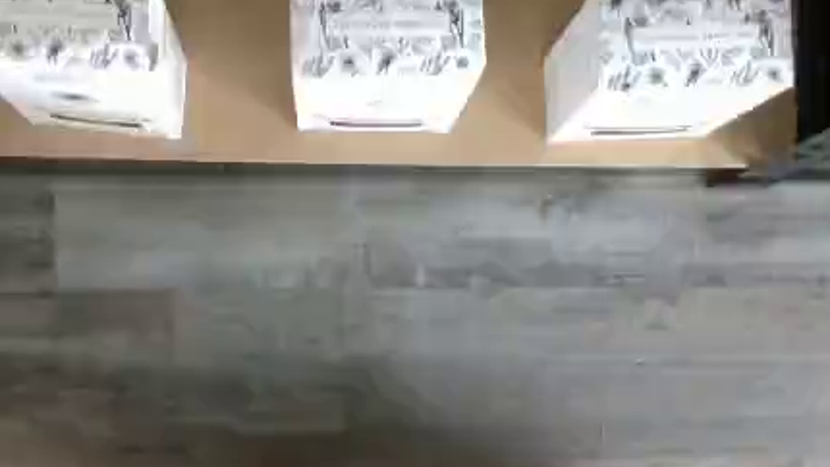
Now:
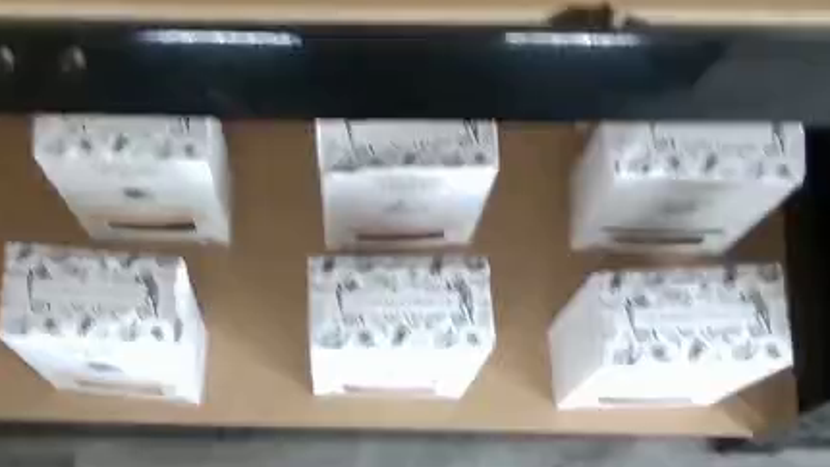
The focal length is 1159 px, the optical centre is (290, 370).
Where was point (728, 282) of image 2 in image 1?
[733, 1]
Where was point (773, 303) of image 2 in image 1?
[777, 24]
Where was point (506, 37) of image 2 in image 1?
out of view
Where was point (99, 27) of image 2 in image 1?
out of view
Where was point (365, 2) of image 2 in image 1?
out of view
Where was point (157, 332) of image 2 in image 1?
[130, 58]
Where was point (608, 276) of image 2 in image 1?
out of view
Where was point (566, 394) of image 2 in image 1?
[558, 125]
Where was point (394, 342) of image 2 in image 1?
[380, 68]
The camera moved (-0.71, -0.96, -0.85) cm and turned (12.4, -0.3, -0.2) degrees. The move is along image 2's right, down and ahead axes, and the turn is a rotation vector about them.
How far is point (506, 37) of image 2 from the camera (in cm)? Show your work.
In image 1: out of view, so can't triangulate
Estimated depth ≈ 31.9 cm
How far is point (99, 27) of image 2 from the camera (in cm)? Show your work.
In image 1: out of view, so can't triangulate
Estimated depth ≈ 32.0 cm
